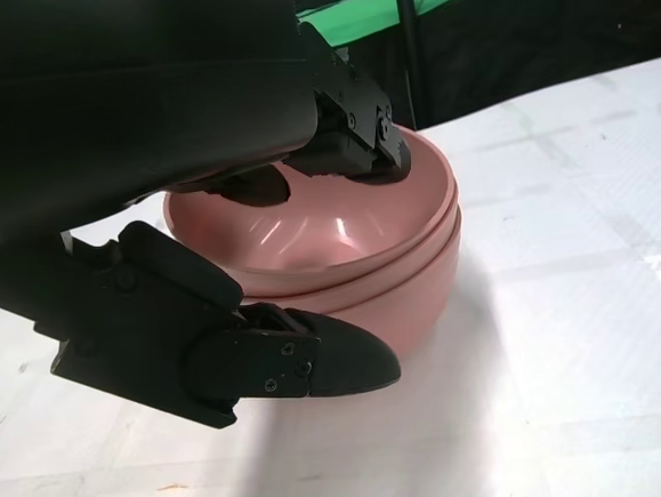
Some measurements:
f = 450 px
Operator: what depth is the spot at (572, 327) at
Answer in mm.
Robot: Around 204 millimetres.
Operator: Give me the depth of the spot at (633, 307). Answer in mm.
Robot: That's 207 millimetres.
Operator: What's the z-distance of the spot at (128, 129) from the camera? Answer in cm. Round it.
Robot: Approximately 6 centimetres.
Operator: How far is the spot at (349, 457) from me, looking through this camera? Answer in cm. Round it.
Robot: It's roughly 17 centimetres from the lens.
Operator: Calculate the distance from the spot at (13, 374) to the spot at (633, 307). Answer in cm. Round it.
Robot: Just about 34 centimetres.
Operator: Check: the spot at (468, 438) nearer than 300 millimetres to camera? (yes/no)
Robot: yes
